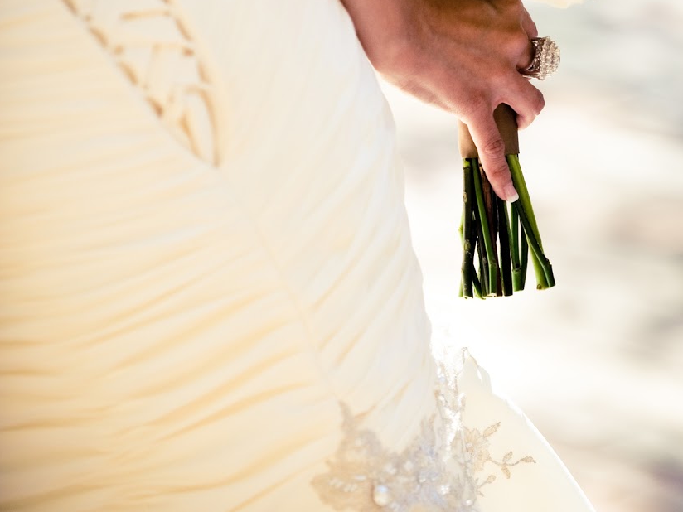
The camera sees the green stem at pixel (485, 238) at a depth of 123.8 centimetres.
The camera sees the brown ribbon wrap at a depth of 115.5 centimetres.
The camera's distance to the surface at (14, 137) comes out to 87.3 centimetres.
